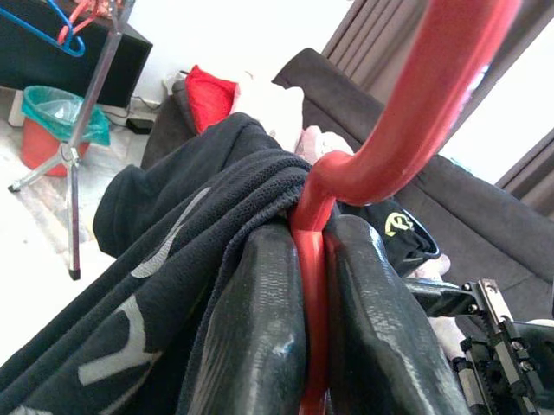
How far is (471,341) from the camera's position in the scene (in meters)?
0.21

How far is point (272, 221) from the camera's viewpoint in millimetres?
88

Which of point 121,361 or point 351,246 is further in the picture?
point 121,361

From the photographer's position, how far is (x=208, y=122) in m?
1.12

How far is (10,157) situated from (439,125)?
4.607 ft

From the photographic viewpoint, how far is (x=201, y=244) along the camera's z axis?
9.5 cm

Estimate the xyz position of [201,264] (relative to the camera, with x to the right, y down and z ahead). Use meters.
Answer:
(-0.021, 0.015, 0.094)

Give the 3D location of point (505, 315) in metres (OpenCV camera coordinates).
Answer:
(0.129, 0.060, 0.200)

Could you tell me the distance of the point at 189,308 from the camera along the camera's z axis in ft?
0.32

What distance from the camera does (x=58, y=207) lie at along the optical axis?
1.08 metres

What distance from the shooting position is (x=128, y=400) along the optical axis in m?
0.10

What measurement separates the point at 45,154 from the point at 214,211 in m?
1.24

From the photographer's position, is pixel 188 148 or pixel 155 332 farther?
pixel 188 148

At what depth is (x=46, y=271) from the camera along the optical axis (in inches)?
35.90

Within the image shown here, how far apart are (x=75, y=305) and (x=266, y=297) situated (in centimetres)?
10.7

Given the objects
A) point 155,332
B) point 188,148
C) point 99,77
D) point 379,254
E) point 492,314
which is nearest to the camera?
point 379,254

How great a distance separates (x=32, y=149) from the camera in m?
1.08

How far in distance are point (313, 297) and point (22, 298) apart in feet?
3.31

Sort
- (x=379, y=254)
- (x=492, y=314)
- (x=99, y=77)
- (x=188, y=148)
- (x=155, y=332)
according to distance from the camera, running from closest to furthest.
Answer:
(x=379, y=254), (x=155, y=332), (x=492, y=314), (x=188, y=148), (x=99, y=77)

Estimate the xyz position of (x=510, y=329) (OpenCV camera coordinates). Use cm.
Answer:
(12.6, 6.5, 19.1)

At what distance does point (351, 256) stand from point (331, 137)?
131.0cm

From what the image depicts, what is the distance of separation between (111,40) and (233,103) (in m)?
0.42

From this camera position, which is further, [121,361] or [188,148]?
[188,148]
